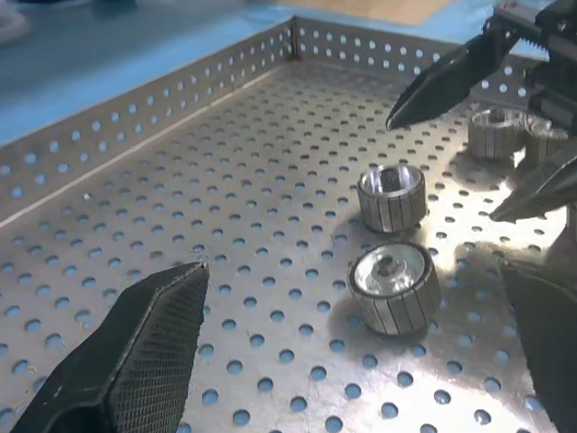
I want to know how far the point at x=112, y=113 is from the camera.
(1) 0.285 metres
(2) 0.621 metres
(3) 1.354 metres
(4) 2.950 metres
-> (1)
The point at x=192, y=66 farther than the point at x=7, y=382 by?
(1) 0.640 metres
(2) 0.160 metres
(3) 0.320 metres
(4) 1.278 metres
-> (2)
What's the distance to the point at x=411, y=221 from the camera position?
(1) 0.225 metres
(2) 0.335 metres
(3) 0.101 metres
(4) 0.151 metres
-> (1)
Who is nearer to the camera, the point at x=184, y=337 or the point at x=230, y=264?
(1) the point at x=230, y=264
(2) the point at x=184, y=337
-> (2)
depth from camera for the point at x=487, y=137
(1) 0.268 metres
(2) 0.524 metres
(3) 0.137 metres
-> (1)
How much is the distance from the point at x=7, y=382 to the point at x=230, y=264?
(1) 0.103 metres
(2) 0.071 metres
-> (1)
